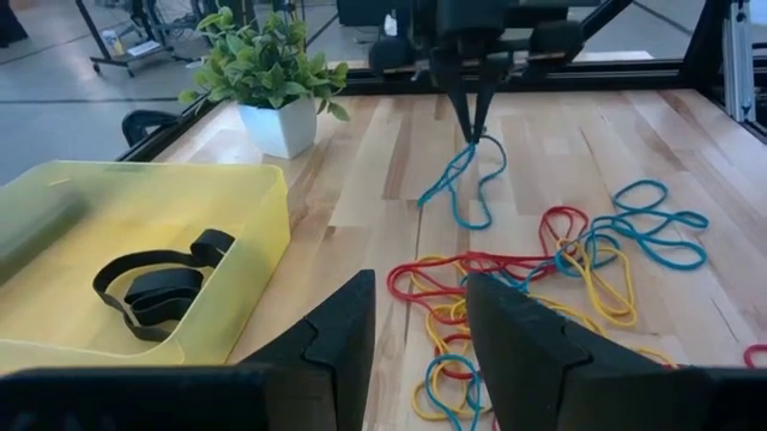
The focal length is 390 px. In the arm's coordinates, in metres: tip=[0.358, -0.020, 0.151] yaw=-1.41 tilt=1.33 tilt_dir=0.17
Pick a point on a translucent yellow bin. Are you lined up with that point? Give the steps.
Translucent yellow bin: at (89, 213)
Spot straight below the gripper: below the picture
Error right in the picture ≈ -0.321 m
Error up in the picture ≈ 0.250 m
Picture right, in the arm's axes = (cos(yaw), sin(yaw)) = (cos(-1.41), sin(-1.41)) = (0.160, -0.987)
Picture up, in the arm's axes = (-sin(yaw), cos(yaw)) = (0.987, 0.160)
Move = error right × picture right + error up × picture up = -0.321 × (0.160, -0.987) + 0.250 × (0.987, 0.160) = (0.195, 0.357) m
Goal = tip + move = (0.358, -0.020) + (0.195, 0.357) = (0.553, 0.337) m
Distance to move = √(0.195² + 0.357²) = 0.407 m
Lined up (within 0.02 m)? 0.407 ≥ 0.02, so no
